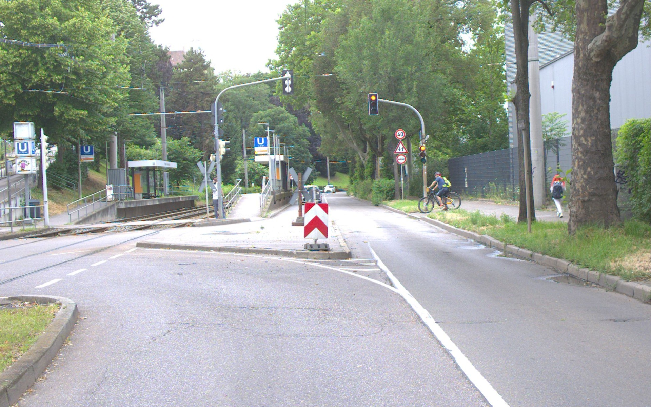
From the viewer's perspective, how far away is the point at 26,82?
6004 cm

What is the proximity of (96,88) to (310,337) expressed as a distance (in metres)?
50.6

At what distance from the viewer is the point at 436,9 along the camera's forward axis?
74.7 m

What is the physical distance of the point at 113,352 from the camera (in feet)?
34.2

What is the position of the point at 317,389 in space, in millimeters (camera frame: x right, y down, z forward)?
(-41, 1401, 8600)

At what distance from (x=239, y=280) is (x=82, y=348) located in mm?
7868

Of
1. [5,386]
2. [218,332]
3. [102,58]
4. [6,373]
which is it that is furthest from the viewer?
[102,58]

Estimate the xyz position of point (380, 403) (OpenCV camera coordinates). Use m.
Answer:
(0.39, 1.41, 8.05)

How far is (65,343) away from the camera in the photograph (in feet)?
33.3

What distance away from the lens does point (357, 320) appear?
1304 centimetres

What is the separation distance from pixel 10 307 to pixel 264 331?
4.58 m

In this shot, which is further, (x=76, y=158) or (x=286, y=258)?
(x=76, y=158)

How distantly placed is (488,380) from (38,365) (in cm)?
348

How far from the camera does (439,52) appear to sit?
226ft

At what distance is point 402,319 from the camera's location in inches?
516

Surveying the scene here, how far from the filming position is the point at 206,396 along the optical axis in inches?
327

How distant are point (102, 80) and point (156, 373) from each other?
52.3 metres

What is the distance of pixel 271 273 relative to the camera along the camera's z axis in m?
20.0

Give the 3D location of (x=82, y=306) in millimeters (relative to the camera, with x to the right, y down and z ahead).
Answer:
(-2750, 1214, 13282)

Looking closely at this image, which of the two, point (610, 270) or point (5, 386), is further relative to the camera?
point (610, 270)

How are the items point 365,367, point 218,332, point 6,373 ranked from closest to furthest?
point 6,373, point 365,367, point 218,332

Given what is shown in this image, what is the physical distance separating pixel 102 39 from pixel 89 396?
5490 cm
